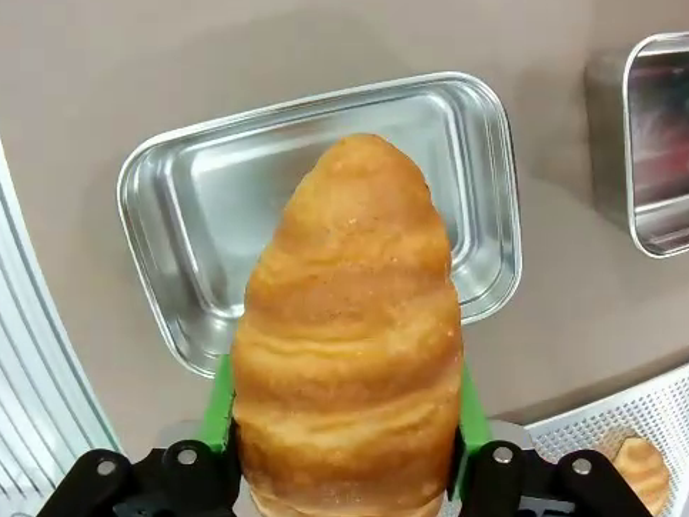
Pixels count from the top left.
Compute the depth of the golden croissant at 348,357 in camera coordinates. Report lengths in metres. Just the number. 0.102
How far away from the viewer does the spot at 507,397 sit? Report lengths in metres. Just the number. 0.354
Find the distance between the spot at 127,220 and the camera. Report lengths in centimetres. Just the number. 21.7
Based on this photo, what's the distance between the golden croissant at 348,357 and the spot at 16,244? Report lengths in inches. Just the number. 17.1
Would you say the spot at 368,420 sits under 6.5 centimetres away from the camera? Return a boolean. false
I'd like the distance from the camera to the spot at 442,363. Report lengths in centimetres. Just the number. 10.9
